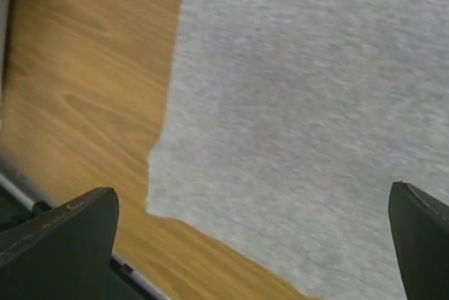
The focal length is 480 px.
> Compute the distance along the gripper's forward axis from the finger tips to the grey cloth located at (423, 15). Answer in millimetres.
113
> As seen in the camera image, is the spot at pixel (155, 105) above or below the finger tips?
above
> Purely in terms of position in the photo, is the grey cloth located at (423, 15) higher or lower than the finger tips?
higher
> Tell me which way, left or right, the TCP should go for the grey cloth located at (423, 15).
right
